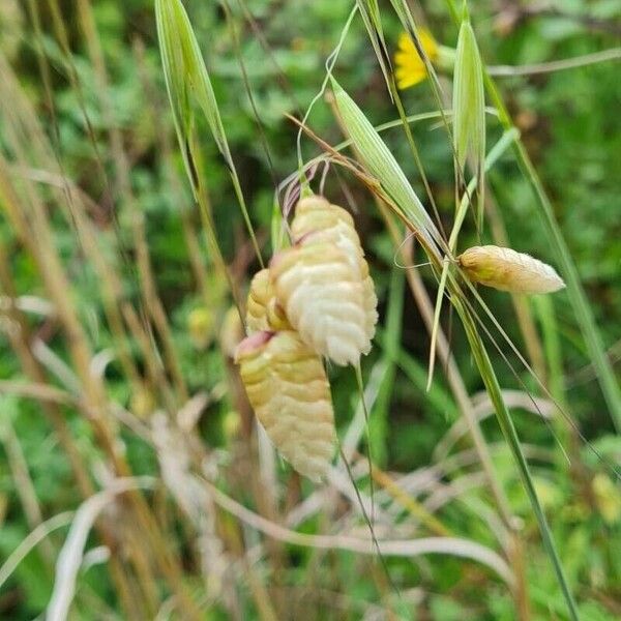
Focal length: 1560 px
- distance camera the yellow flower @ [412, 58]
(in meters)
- It's about 0.258 meters away.
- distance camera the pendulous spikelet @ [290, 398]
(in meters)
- It's about 0.168 meters away.
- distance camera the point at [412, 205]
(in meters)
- It's about 0.177 meters away.
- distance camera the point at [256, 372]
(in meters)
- It's about 0.169 meters away.
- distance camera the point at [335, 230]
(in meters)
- It's about 0.168 meters away.
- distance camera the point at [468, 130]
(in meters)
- It's about 0.193 meters away.
